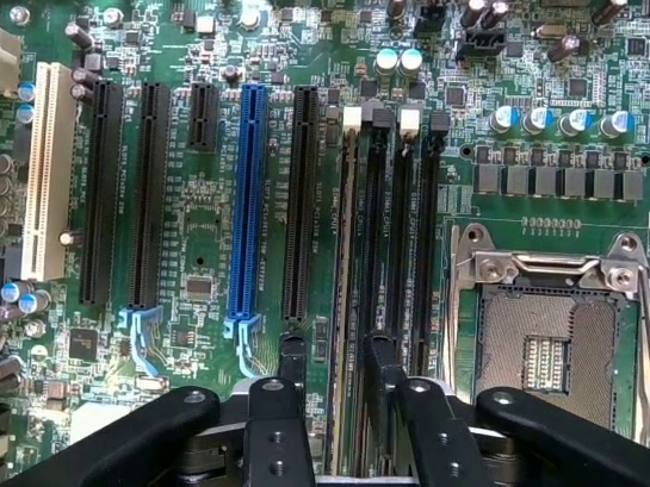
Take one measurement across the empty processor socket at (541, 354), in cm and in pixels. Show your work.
Physical span ≈ 4.9 cm
Edge pixels: (478, 350), (612, 359)
Apparent span = √((612 − 478)² + (359 − 350)²) = 134 px
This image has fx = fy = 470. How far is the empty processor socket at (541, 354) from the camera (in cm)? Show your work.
Distance from the camera = focal length × physical span ÷ apparent span = 470 × 4.9 ÷ 134 = 17.2 cm
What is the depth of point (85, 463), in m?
0.077
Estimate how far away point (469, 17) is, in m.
0.177
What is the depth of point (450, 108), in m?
0.183
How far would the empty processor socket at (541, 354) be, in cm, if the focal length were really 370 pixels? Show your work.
Distance from the camera = focal length × physical span ÷ apparent span = 370 × 4.9 ÷ 134 = 13.5 cm
